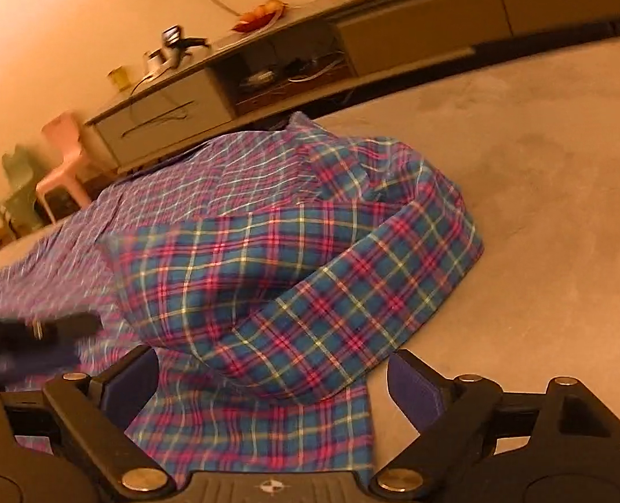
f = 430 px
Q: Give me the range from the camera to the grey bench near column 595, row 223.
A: roughly 23.0 centimetres
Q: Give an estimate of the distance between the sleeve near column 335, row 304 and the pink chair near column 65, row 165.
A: roughly 226.5 centimetres
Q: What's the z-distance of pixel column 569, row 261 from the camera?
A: roughly 22.0 centimetres
